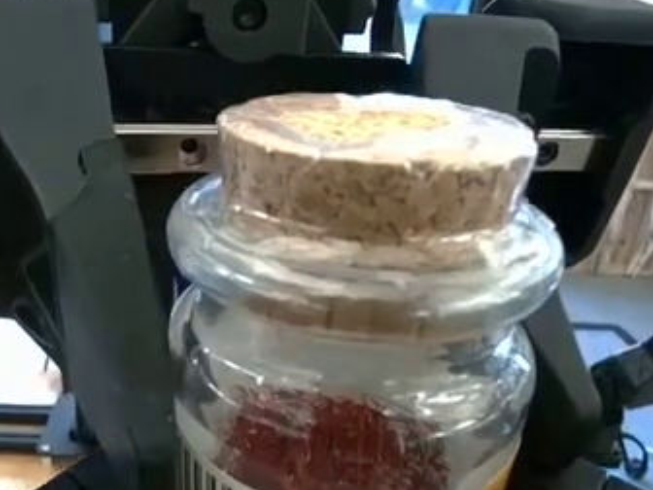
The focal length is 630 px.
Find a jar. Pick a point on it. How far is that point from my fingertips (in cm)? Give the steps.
Where the fingertips would meet: pixel (313, 421), depth ≈ 11.0 cm
Jar: pixel (368, 253), depth ≈ 5.2 cm
Forward = object depth - fingertip depth = 5.2 - 11.0 = -5.8 cm
Right of the fingertips ≈ -0.1 cm
Down from the fingertips ≈ -2.4 cm
Total distance = sqrt(forward^2 + right^2 + down^2) = sqrt((-5.8)^2 + (-0.1)^2 + (-2.4)^2) = 6.3 cm
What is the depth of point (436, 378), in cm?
5.6
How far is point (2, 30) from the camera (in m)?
0.093
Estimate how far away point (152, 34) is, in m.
0.123
